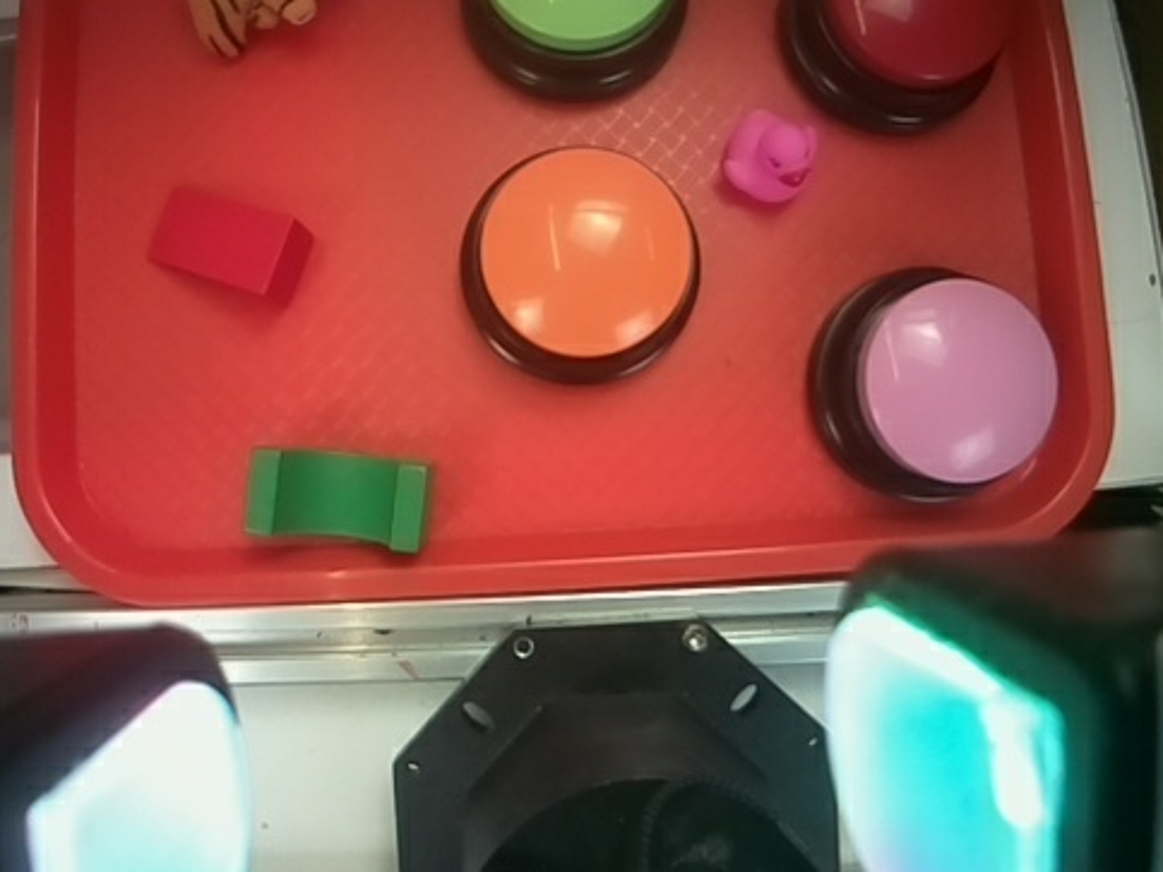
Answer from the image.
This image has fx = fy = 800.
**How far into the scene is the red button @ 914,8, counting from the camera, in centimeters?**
Approximately 28 centimeters

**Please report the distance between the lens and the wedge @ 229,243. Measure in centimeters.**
Approximately 29 centimeters

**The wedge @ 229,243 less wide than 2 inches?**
Yep

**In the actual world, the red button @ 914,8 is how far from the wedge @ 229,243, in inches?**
Approximately 10 inches

